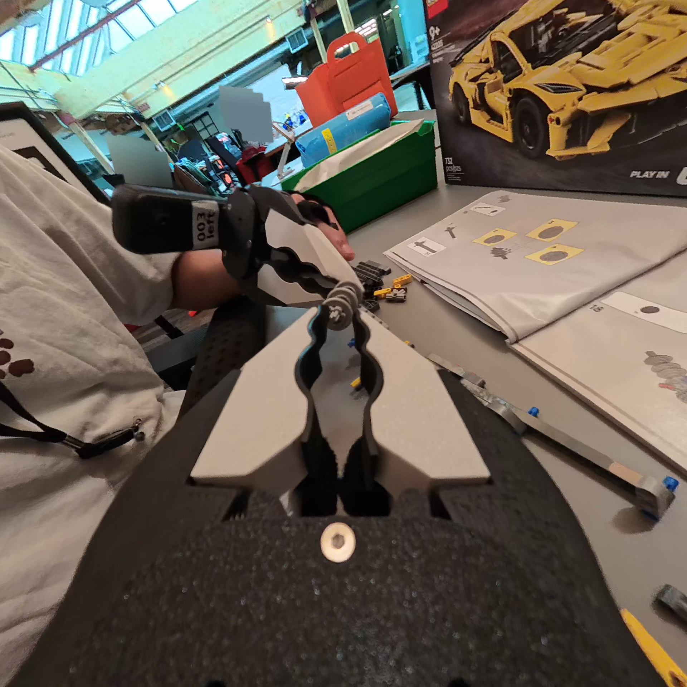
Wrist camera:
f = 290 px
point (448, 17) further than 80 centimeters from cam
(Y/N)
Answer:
N.
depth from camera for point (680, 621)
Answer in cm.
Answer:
11.6 centimeters.
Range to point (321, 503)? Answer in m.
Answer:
0.206 meters.
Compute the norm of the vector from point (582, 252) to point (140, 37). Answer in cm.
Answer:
745.1 centimeters.
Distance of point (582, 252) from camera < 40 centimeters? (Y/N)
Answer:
Y.
